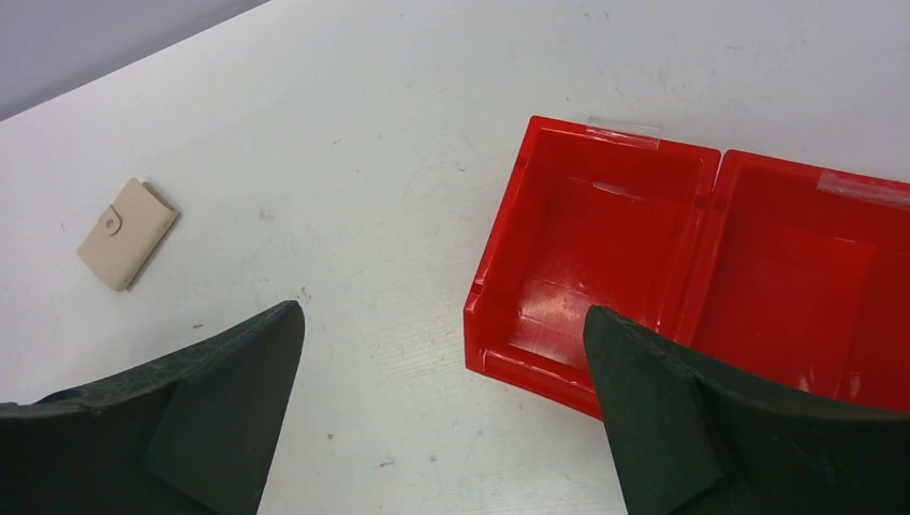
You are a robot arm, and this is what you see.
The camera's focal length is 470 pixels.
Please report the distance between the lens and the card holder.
roughly 19.4 in
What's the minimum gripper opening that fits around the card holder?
roughly 4.2 in
